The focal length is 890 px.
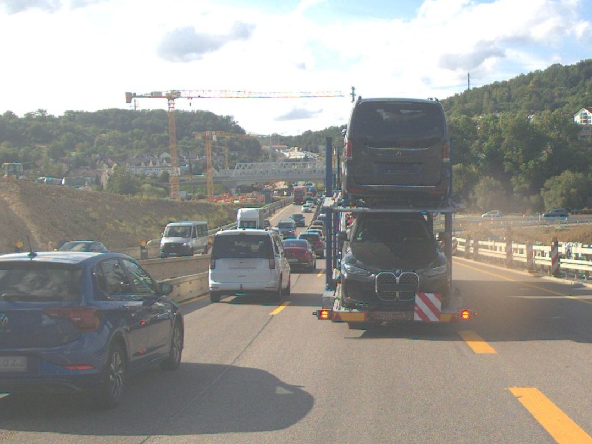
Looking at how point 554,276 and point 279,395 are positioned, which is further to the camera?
point 554,276

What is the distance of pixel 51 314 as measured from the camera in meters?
7.83

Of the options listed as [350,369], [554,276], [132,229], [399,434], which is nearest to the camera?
[399,434]

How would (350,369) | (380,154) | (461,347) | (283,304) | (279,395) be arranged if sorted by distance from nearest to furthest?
(279,395)
(350,369)
(461,347)
(380,154)
(283,304)

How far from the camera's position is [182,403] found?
8.93m

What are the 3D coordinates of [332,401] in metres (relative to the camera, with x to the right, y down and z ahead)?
(0.36, 1.68, 8.67)

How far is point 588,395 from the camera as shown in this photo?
8611 millimetres

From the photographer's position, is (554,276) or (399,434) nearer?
(399,434)

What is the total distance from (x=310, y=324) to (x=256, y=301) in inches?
259

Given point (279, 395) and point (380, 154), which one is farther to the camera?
point (380, 154)

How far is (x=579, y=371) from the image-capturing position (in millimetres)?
10399

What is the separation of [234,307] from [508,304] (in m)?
6.56

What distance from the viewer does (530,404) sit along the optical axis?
27.2 feet

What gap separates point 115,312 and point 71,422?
3.55 feet

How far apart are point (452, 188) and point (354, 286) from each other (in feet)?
13.3

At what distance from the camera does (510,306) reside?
2005cm

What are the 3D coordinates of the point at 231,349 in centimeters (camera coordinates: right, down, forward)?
(-95, 179, 1324)

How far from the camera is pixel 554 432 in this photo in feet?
23.0

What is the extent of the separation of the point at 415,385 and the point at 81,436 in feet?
12.2

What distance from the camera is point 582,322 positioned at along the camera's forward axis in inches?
636

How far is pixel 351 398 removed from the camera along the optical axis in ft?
28.9

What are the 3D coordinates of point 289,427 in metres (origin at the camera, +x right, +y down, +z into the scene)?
(-0.05, 1.66, 7.51)

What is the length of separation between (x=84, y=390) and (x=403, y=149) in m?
8.12
